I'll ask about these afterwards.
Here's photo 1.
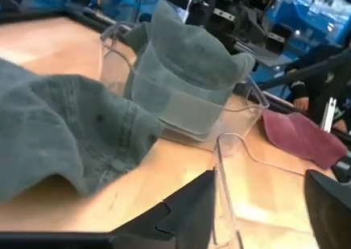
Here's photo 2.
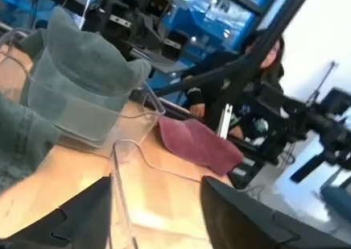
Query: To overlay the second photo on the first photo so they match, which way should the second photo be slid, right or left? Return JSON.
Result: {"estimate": "right"}
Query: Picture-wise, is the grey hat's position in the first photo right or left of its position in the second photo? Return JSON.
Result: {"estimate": "right"}
